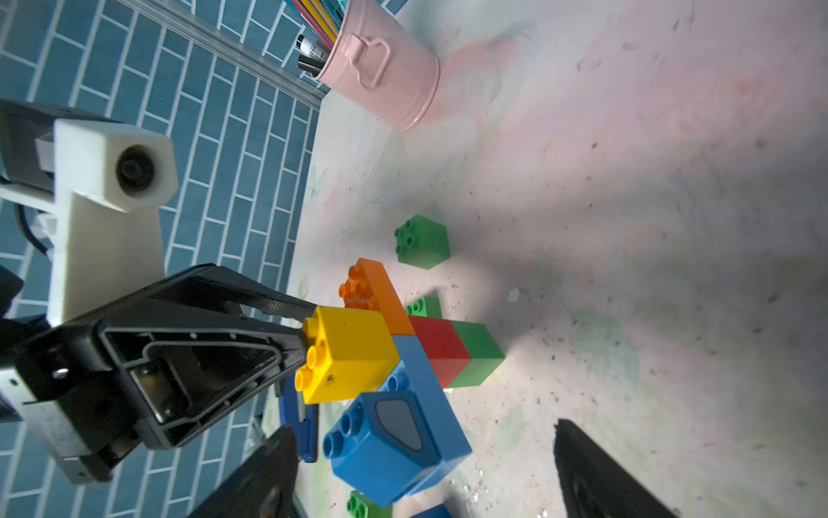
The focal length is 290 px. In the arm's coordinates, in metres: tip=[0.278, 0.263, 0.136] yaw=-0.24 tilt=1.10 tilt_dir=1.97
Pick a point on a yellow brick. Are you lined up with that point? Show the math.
Yellow brick: pixel (350, 355)
Going straight down, the gripper lands at: (583, 410)
Error right in the picture ≈ -0.046 m
Error up in the picture ≈ 0.025 m
Picture right, in the arm's axes = (cos(yaw), sin(yaw)) = (cos(-0.24), sin(-0.24)) = (0.971, -0.238)
Picture up, in the arm's axes = (-sin(yaw), cos(yaw)) = (0.238, 0.971)
Move = error right × picture right + error up × picture up = -0.046 × (0.971, -0.238) + 0.025 × (0.238, 0.971) = (-0.039, 0.035) m
Target = tip + move = (0.278, 0.263) + (-0.039, 0.035) = (0.239, 0.298) m
Length of the move = √((-0.039)² + 0.035²) = 0.052 m
Lined up (within 0.02 m)? 0.052 ≥ 0.02, so no
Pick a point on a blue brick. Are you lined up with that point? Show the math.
Blue brick: pixel (384, 448)
Going straight down, the gripper lands at: (583, 410)
Error right in the picture ≈ -0.025 m
Error up in the picture ≈ -0.008 m
Picture right, in the arm's axes = (cos(yaw), sin(yaw)) = (cos(-0.24), sin(-0.24)) = (0.971, -0.238)
Picture up, in the arm's axes = (-sin(yaw), cos(yaw)) = (0.238, 0.971)
Move = error right × picture right + error up × picture up = -0.025 × (0.971, -0.238) + (-0.008) × (0.238, 0.971) = (-0.026, -0.002) m
Target = tip + move = (0.278, 0.263) + (-0.026, -0.002) = (0.252, 0.261) m
Length of the move = √((-0.026)² + (-0.002)²) = 0.026 m
Lined up (within 0.02 m)? 0.026 ≥ 0.02, so no
